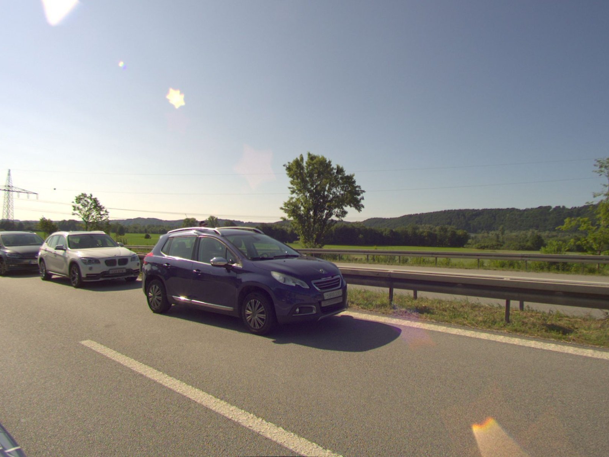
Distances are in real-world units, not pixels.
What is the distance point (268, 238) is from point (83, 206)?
65219 mm

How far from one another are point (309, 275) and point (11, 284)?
35.3ft

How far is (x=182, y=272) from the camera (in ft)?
20.7

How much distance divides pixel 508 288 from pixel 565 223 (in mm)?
17520

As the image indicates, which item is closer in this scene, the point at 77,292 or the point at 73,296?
the point at 73,296

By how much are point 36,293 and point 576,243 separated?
77.0 feet

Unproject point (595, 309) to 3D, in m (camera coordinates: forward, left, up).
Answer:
(6.36, -4.64, -1.25)

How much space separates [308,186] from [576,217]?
1975 centimetres

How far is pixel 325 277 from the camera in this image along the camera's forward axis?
567 cm

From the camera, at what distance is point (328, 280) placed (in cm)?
570

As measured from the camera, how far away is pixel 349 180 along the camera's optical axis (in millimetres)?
31073

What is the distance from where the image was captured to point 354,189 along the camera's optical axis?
29659mm

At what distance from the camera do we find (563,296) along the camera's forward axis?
17.8 feet

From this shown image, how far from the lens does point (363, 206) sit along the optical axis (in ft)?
98.4

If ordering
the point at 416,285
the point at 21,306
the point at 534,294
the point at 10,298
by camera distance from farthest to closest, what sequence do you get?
the point at 10,298 > the point at 21,306 > the point at 416,285 > the point at 534,294

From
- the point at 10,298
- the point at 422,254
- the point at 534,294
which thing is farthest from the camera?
the point at 422,254

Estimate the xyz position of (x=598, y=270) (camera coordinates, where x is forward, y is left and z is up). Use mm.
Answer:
(18590, -13733, -1890)

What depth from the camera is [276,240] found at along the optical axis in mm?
6965

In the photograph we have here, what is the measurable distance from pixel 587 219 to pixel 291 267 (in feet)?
67.5

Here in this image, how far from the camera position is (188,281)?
6.24 m

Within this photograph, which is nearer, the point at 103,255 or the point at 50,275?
the point at 103,255

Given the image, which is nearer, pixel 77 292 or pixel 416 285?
pixel 416 285

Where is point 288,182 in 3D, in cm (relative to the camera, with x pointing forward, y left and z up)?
(3253, 139, 381)
